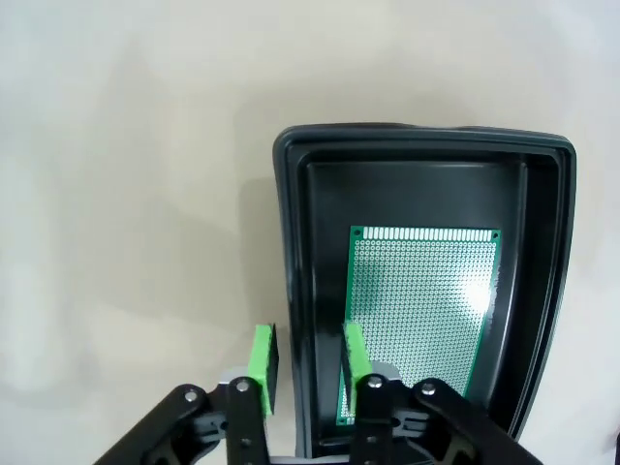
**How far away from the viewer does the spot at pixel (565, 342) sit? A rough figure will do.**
0.19 m

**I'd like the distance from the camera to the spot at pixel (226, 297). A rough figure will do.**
0.17 m

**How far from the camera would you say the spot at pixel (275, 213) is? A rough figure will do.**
0.16 m

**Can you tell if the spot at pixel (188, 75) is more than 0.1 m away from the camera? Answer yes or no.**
yes

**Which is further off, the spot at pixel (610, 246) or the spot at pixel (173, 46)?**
the spot at pixel (610, 246)

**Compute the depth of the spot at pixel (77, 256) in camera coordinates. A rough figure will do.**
0.16 m

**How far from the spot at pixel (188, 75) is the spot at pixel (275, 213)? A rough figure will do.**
0.08 m

